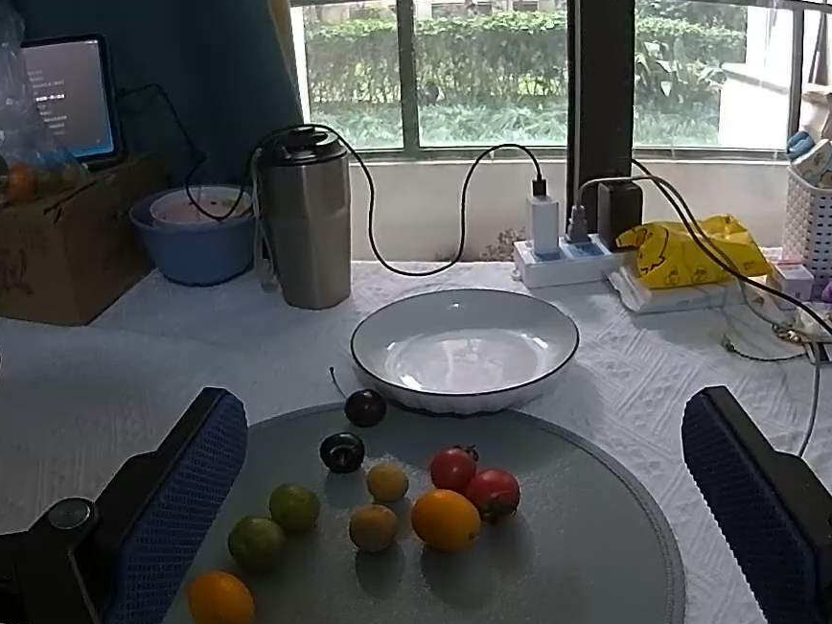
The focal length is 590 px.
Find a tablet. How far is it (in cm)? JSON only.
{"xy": [73, 97], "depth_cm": 59.1}
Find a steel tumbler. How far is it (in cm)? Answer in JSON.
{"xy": [306, 219], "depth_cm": 53.9}
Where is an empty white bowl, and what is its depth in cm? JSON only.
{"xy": [464, 350], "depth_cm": 48.0}
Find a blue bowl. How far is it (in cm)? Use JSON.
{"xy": [194, 233], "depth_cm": 56.6}
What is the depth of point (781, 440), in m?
0.34
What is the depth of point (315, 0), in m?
2.01
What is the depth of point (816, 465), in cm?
31.1
